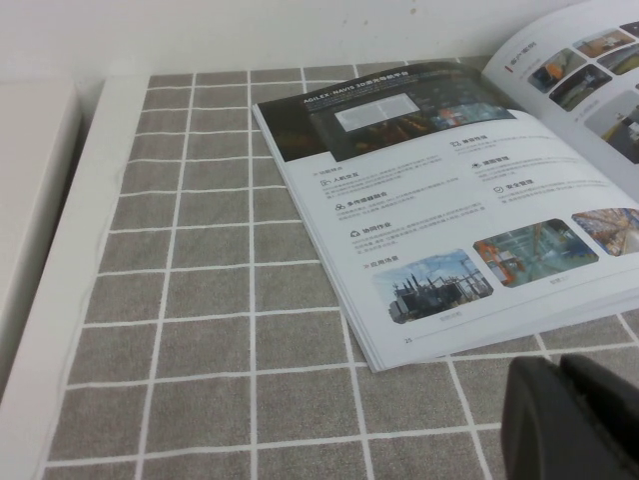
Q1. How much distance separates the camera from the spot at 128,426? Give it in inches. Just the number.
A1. 11.1

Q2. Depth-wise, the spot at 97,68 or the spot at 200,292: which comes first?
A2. spot at 200,292

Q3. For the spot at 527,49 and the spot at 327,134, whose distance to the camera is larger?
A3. spot at 527,49

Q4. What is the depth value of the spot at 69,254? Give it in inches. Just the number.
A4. 14.6

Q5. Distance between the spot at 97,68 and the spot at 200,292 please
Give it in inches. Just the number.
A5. 12.3

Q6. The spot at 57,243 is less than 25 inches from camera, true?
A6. yep

